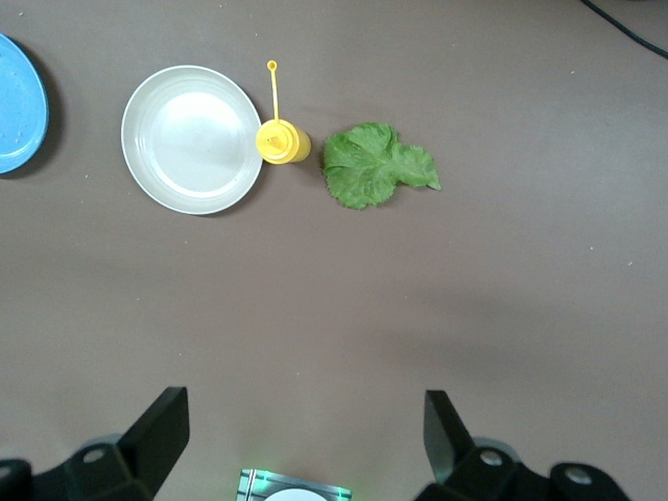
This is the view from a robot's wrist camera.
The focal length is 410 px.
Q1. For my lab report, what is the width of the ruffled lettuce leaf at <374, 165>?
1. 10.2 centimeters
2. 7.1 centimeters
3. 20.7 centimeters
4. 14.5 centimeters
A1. 4

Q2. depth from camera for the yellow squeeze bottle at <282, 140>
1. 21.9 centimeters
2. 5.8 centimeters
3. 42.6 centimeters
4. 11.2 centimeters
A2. 3

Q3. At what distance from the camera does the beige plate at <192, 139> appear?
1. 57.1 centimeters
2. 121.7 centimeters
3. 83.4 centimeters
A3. 1

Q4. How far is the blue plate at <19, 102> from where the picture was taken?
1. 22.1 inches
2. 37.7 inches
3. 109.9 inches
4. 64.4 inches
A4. 1

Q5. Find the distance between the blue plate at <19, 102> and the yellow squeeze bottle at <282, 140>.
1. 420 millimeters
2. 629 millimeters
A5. 1

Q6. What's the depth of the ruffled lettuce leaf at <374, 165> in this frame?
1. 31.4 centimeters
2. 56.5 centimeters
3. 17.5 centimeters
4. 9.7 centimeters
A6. 2

